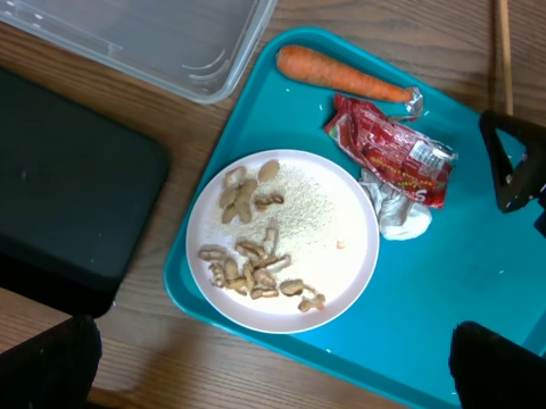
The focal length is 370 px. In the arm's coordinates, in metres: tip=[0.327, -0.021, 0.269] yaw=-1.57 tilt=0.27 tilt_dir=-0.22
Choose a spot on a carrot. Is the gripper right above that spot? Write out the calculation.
Carrot: at (306, 66)
Where the gripper would land: (258, 187)
Gap right in the image ≈ 0.041 m
Gap up in the image ≈ 0.109 m
Image right, in the arm's axes = (cos(yaw), sin(yaw)) = (cos(-1.57), sin(-1.57)) = (0.001, -1.000)
Image up, in the arm's axes = (-sin(yaw), cos(yaw)) = (1.000, 0.001)
Move = gap right × image right + gap up × image up = 0.041 × (0.001, -1.000) + 0.109 × (1.000, 0.001) = (0.109, -0.041) m
Target = tip + move = (0.327, -0.021) + (0.109, -0.041) = (0.436, -0.062) m
Length of the move = √(0.109² + (-0.041)²) = 0.116 m
Lined up (within 0.02 m)? 0.116 ≥ 0.02, so no
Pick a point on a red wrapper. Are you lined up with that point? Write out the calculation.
Red wrapper: at (403, 157)
Where the gripper would land: (258, 187)
Gap right in the image ≈ 0.137 m
Gap up in the image ≈ 0.032 m
Image right, in the arm's axes = (cos(yaw), sin(yaw)) = (cos(-1.57), sin(-1.57)) = (0.001, -1.000)
Image up, in the arm's axes = (-sin(yaw), cos(yaw)) = (1.000, 0.001)
Move = gap right × image right + gap up × image up = 0.137 × (0.001, -1.000) + 0.032 × (1.000, 0.001) = (0.032, -0.137) m
Target = tip + move = (0.327, -0.021) + (0.032, -0.137) = (0.359, -0.158) m
Length of the move = √(0.032² + (-0.137)²) = 0.141 m
Lined up (within 0.02 m)? 0.141 ≥ 0.02, so no
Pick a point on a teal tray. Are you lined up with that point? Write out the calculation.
Teal tray: at (481, 272)
Where the gripper would land: (258, 187)
Gap right in the image ≈ 0.241 m
Gap up in the image ≈ -0.091 m
Image right, in the arm's axes = (cos(yaw), sin(yaw)) = (cos(-1.57), sin(-1.57)) = (0.001, -1.000)
Image up, in the arm's axes = (-sin(yaw), cos(yaw)) = (1.000, 0.001)
Move = gap right × image right + gap up × image up = 0.241 × (0.001, -1.000) + (-0.091) × (1.000, 0.001) = (-0.091, -0.241) m
Target = tip + move = (0.327, -0.021) + (-0.091, -0.241) = (0.236, -0.262) m
Length of the move = √((-0.091)² + (-0.241)²) = 0.258 m
Lined up (within 0.02 m)? 0.258 ≥ 0.02, so no
